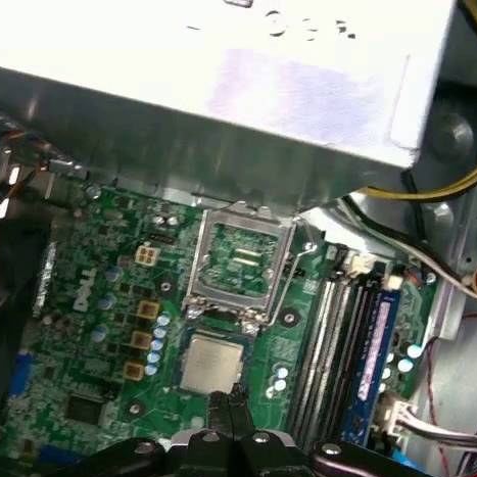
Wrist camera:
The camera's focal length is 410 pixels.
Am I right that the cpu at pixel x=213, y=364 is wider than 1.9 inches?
no
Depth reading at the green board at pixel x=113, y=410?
The green board at pixel x=113, y=410 appears at a camera distance of 9.4 inches.
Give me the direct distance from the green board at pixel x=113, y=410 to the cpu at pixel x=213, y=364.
The straight-line distance between the green board at pixel x=113, y=410 and the cpu at pixel x=213, y=364 is 2.6 inches.
